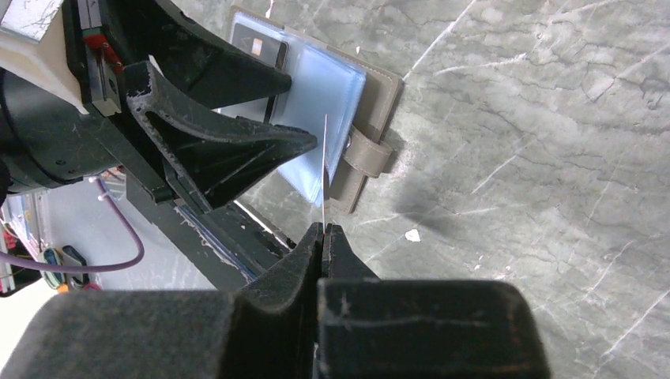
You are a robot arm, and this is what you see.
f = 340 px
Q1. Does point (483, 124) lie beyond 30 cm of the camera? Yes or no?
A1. no

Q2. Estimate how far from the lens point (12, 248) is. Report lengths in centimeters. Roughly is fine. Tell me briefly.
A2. Around 107 cm.

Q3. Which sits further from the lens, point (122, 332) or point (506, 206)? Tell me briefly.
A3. Point (506, 206) is further away.

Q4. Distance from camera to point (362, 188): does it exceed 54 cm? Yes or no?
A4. no

